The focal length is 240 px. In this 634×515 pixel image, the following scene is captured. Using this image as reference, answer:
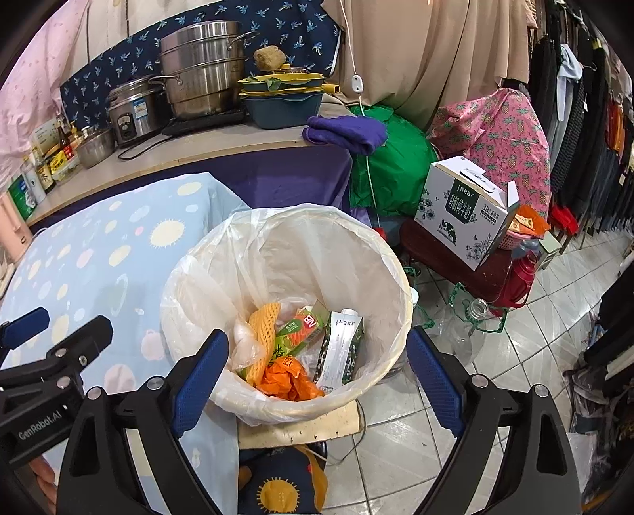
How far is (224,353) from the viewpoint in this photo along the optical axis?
0.342ft

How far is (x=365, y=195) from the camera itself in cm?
73.3

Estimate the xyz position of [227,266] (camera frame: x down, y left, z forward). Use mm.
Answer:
(0, 117, 301)

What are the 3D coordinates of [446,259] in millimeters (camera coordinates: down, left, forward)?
(-21, -392, 683)

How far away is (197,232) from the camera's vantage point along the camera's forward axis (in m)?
0.34

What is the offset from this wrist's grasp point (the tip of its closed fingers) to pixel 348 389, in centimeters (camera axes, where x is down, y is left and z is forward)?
(5.7, -2.1, 4.0)

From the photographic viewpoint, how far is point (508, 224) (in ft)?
1.81

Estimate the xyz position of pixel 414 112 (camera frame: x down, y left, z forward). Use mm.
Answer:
(-671, -417, 860)

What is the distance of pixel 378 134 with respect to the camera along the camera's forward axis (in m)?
0.49

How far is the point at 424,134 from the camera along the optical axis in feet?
2.83

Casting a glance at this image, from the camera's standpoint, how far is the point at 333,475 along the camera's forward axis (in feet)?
2.04

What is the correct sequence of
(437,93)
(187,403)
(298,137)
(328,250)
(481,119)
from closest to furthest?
(187,403) < (328,250) < (298,137) < (481,119) < (437,93)

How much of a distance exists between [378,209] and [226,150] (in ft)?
1.63

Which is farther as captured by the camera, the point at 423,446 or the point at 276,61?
the point at 423,446

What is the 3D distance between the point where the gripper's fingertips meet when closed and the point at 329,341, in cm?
20.2

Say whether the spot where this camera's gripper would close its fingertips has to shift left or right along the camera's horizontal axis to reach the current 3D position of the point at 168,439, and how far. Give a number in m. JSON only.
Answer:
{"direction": "left", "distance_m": 0.041}

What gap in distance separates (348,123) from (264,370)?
522 millimetres

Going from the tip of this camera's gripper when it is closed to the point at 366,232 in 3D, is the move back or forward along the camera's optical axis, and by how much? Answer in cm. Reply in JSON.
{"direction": "forward", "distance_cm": 16.0}

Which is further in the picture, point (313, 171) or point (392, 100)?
point (392, 100)

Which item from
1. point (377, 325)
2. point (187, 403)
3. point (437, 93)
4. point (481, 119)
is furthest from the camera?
point (437, 93)

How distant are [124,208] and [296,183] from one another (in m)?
0.47

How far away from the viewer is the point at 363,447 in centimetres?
69.5

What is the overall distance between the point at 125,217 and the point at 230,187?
33.1 cm

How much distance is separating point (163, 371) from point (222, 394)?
0.10 metres

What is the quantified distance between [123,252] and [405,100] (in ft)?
3.52

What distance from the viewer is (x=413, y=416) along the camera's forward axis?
0.77m

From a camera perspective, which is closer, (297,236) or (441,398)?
(441,398)
